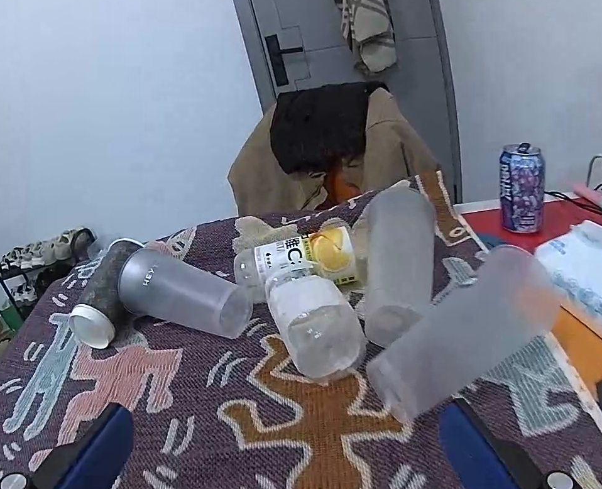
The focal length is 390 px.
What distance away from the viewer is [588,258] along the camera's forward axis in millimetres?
300

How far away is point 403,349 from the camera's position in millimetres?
258

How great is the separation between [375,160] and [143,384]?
0.717 meters

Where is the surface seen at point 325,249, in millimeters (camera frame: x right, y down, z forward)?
(26, 5, 407)

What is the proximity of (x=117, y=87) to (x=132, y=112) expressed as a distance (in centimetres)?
14.9

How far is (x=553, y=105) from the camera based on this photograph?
94.5 centimetres

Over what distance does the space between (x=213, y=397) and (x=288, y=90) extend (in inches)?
61.34

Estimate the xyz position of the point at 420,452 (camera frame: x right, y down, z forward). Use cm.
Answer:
(8.6, 14.3, 23.5)

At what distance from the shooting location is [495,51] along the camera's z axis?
3.866 ft

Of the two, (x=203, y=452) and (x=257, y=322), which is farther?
(x=257, y=322)

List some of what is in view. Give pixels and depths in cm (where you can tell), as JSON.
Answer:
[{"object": "frosted clear cup", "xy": [461, 349]}, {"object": "dark paper cup", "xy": [100, 295], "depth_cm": 41.8}, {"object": "frosted grey cup", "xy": [185, 292], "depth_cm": 39.7}, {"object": "yellow-labelled bottle", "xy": [304, 258], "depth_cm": 40.8}, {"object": "clear bottle", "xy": [317, 324]}, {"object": "drink can", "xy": [522, 188], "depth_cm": 43.8}]

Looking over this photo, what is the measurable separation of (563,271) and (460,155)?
1.648 meters

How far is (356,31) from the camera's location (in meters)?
1.402

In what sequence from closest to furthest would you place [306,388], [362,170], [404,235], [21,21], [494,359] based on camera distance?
[494,359], [306,388], [404,235], [362,170], [21,21]

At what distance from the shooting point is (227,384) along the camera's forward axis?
13.18 inches

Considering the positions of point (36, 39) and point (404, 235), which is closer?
point (404, 235)

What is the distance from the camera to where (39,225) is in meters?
1.812

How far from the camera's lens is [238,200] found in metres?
1.146
